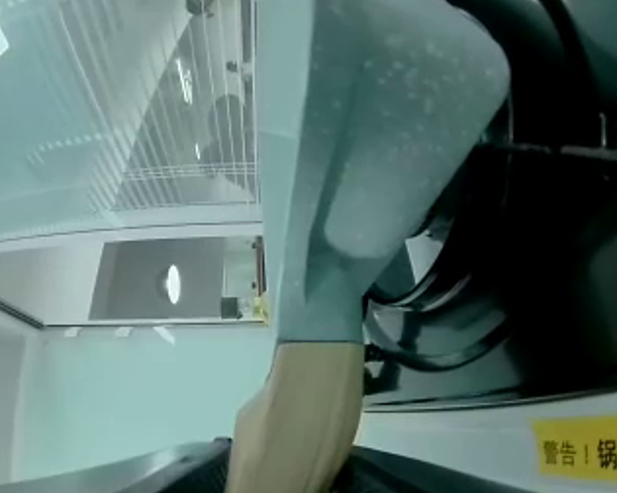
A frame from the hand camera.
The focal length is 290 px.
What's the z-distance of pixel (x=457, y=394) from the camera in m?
0.09 m
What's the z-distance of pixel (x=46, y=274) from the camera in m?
1.39 m
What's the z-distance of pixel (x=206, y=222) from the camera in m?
0.79 m
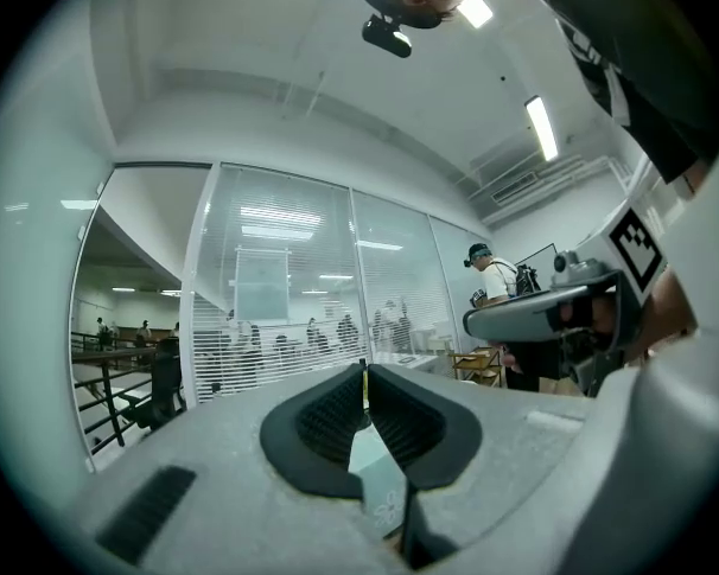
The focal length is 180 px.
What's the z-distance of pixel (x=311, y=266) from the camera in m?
1.14 m
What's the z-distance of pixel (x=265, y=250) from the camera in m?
1.02 m
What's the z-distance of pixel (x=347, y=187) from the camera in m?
1.43 m
